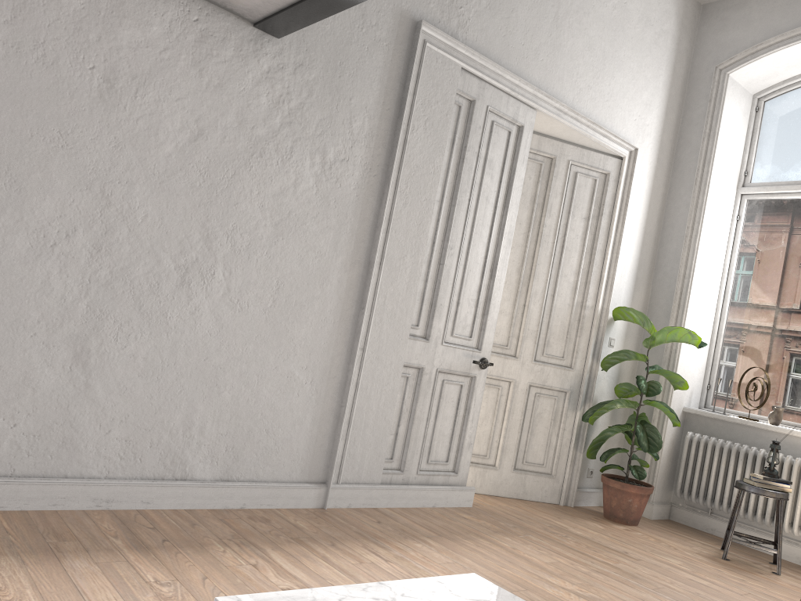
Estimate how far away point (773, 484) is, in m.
4.785
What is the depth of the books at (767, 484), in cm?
480.6
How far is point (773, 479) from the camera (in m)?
4.787
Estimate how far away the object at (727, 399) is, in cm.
563.6
